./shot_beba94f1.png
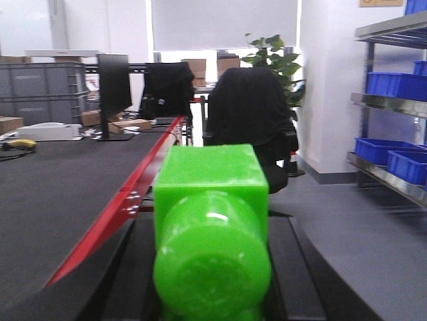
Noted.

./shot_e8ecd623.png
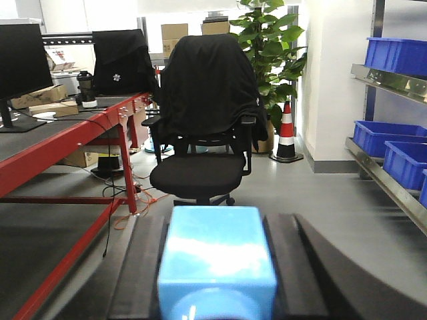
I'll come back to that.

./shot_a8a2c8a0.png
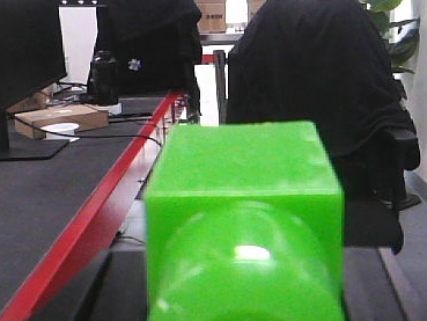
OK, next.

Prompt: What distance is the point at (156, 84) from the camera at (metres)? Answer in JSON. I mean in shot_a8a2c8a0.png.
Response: {"value_m": 2.337}

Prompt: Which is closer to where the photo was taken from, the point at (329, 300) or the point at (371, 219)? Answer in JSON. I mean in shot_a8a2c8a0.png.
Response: {"value": "point at (329, 300)"}

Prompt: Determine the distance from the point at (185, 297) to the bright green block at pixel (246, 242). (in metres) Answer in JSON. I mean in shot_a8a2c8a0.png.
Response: {"value_m": 0.011}

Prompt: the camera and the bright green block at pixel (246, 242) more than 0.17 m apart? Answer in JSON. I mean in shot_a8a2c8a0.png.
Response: {"value": false}

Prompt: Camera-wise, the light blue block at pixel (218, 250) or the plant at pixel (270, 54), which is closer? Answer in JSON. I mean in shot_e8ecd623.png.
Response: {"value": "light blue block"}

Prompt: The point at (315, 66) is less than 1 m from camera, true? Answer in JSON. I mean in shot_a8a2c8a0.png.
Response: {"value": false}

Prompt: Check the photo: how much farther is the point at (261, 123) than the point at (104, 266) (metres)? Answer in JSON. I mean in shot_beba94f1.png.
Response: {"value_m": 2.213}

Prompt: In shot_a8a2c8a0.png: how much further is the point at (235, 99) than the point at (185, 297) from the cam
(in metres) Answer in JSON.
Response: {"value_m": 1.940}

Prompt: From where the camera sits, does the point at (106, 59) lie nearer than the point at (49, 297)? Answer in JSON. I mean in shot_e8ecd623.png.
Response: {"value": false}

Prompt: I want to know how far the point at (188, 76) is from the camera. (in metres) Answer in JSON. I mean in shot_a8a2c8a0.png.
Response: {"value_m": 2.364}

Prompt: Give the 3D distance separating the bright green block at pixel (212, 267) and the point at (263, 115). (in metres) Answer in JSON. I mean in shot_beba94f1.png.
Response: {"value_m": 2.269}

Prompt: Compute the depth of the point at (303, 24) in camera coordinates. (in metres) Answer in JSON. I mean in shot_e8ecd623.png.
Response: {"value_m": 2.988}

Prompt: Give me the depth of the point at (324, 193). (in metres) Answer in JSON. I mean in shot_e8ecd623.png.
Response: {"value_m": 2.324}

